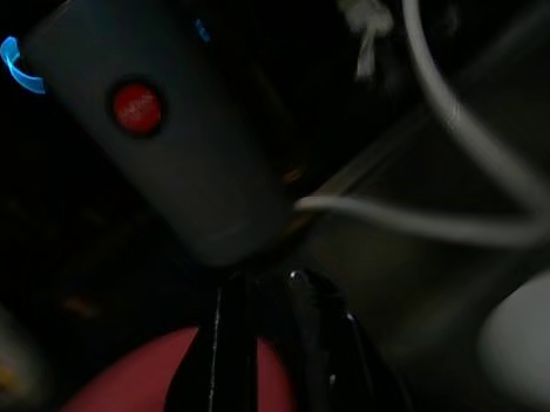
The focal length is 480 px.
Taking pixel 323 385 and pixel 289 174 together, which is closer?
pixel 323 385

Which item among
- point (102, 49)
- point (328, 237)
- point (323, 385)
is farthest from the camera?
point (328, 237)

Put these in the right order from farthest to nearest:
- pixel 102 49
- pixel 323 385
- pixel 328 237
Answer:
pixel 328 237 > pixel 102 49 > pixel 323 385

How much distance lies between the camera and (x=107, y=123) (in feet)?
1.20

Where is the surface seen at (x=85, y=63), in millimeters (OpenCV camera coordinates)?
(-138, -104, 342)

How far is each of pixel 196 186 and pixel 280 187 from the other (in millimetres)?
84

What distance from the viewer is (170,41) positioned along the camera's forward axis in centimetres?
35.2

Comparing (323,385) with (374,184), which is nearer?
(323,385)

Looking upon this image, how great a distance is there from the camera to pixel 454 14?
554 millimetres

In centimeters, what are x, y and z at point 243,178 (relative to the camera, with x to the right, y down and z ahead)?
(-2.7, -2.3, 40.1)

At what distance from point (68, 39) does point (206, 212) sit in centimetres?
16.7

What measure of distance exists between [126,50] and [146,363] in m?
0.22

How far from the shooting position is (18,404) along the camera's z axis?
39.6cm

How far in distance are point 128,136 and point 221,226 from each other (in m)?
0.11

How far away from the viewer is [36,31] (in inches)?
13.37

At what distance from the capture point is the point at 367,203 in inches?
18.34

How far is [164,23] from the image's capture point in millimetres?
349

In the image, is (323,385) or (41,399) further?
(41,399)

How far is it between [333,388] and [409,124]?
18.34 inches

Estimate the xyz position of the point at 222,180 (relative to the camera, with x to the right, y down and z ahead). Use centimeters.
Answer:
(-4.4, -2.1, 39.1)

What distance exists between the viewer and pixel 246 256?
42.2cm

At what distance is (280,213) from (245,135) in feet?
0.26

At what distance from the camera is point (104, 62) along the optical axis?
341 mm
